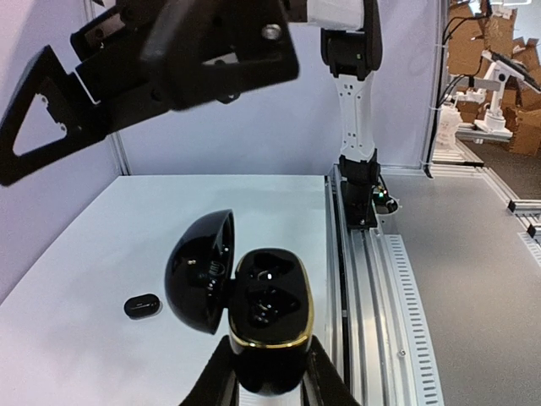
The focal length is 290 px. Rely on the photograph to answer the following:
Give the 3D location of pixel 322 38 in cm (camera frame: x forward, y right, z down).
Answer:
(41.9, 8.9, -26.4)

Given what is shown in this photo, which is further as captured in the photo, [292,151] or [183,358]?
[292,151]

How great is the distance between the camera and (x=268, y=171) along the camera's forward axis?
2.949 ft

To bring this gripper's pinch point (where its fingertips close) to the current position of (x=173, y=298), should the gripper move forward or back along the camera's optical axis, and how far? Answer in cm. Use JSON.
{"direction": "back", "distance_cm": 1.9}

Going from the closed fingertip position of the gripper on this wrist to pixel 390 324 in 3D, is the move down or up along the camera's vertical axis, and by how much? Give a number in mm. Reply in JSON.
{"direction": "down", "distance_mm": 145}

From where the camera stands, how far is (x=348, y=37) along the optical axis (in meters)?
0.393

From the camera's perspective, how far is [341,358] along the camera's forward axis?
0.364 metres

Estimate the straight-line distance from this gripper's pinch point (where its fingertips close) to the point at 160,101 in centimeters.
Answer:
12.3

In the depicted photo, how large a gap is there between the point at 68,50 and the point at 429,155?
1.130 m

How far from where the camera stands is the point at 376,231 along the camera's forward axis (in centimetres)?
59.4

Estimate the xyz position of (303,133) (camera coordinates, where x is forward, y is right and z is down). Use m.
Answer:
(0.820, 0.101, -0.191)

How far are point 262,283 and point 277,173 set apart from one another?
0.825m

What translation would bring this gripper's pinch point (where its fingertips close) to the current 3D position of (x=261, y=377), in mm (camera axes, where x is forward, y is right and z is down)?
(-27, -2, -6)

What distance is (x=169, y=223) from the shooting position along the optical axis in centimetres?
67.5

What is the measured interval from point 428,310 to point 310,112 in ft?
1.944

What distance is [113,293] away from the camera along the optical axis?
485mm

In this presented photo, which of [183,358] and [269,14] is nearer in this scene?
[269,14]

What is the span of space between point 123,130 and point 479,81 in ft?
3.790

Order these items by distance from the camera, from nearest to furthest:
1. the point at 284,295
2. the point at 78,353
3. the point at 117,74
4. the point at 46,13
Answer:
the point at 284,295
the point at 117,74
the point at 78,353
the point at 46,13

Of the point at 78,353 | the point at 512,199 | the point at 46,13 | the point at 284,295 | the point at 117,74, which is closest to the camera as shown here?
the point at 284,295

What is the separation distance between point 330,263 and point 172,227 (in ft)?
1.223

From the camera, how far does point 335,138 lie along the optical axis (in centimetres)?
81.4

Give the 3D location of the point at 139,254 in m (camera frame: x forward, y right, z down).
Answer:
(0.583, -0.281, 0.121)

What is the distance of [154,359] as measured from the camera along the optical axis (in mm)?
372

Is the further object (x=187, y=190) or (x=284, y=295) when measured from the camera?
(x=187, y=190)

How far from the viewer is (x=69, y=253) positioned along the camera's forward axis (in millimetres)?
588

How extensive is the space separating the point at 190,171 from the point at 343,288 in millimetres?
653
